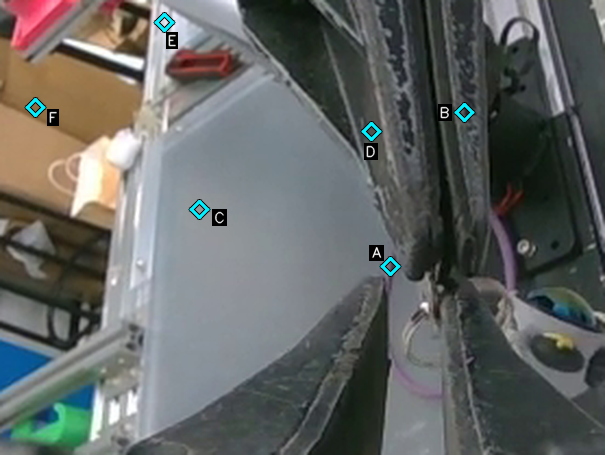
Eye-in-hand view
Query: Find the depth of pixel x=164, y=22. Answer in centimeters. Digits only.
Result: 117.5
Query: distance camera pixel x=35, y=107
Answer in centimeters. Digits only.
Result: 251.0
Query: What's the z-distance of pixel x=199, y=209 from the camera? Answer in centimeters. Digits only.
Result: 93.3
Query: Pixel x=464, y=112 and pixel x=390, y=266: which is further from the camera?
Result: pixel x=390, y=266
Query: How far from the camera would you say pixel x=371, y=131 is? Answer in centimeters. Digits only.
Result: 15.0
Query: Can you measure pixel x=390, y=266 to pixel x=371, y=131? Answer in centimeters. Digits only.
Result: 53.7
